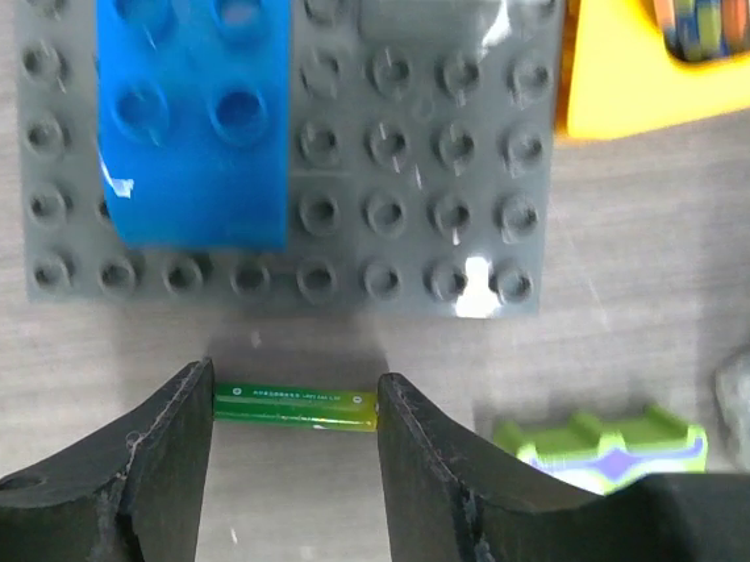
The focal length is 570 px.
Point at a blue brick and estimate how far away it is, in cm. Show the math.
Location: (194, 53)
Edge pixels: (99, 125), (287, 125)
Apparent size = 287 − 99 = 188 px
Physical size ≈ 3.2 cm
Distance = focal length × physical size ÷ apparent size = 570 × 3.2 ÷ 188 = 9.7 cm
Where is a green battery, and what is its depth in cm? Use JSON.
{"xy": [248, 402], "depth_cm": 14.8}
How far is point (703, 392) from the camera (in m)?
0.16
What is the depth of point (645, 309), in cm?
15.3
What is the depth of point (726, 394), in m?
0.15
